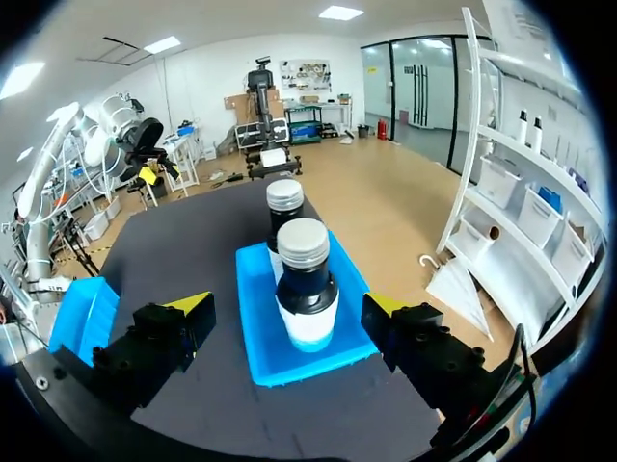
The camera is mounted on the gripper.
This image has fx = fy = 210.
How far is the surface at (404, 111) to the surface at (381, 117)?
My estimate is 0.74 meters.

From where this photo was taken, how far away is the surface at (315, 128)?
The camera is 3.79 meters from the surface at (315, 128).

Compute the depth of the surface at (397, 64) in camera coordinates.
About 2.60 meters.

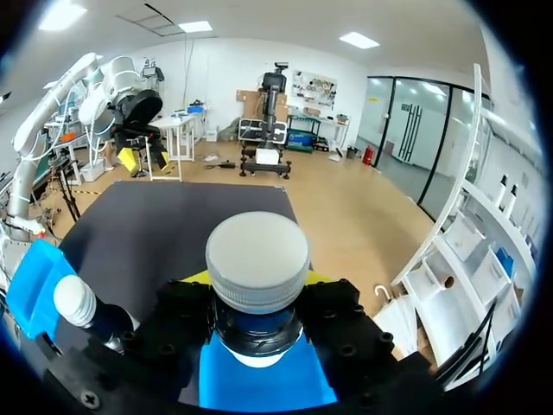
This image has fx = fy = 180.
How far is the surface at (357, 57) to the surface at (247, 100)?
My estimate is 2.91 meters.

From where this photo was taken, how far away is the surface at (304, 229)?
The camera is 1.68 meters from the surface at (304, 229).

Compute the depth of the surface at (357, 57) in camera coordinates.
About 2.90 meters.

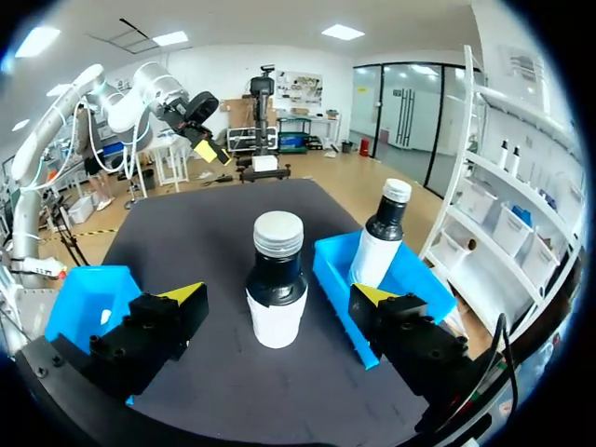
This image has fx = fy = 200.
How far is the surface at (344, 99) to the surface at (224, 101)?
My estimate is 2.82 meters.

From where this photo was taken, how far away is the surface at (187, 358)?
The camera is 0.20 meters from the surface at (187, 358).

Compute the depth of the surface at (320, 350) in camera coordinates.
About 0.23 meters.

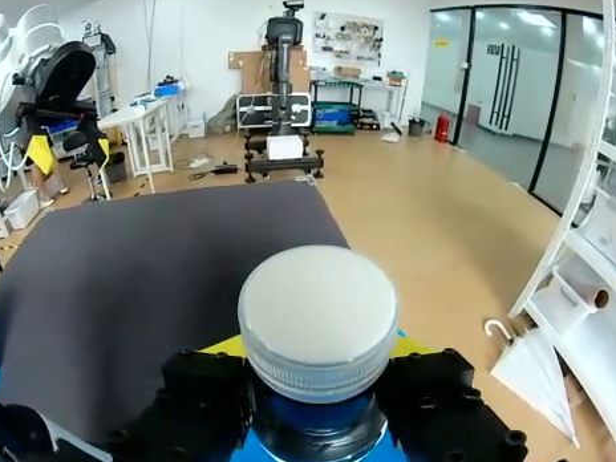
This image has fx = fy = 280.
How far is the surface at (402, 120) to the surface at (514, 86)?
My estimate is 2.07 meters.

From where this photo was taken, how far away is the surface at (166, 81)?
The camera is 2.80 meters from the surface at (166, 81).

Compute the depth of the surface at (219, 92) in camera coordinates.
About 3.54 meters.

